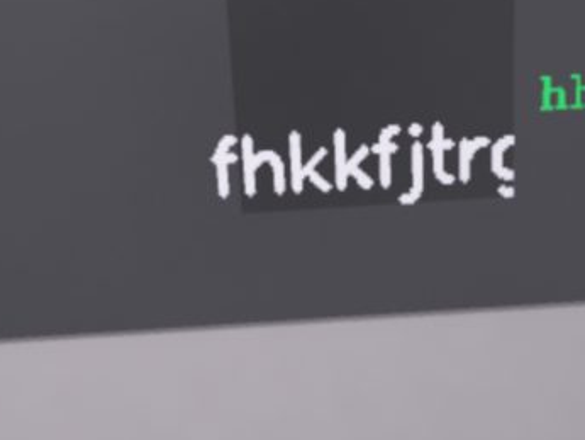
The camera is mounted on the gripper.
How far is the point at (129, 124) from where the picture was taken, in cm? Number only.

20.3

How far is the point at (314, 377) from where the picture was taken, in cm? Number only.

22.5

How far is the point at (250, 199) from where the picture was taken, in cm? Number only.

20.9

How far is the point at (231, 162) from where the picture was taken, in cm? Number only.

20.7

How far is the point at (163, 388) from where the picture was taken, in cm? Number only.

22.4

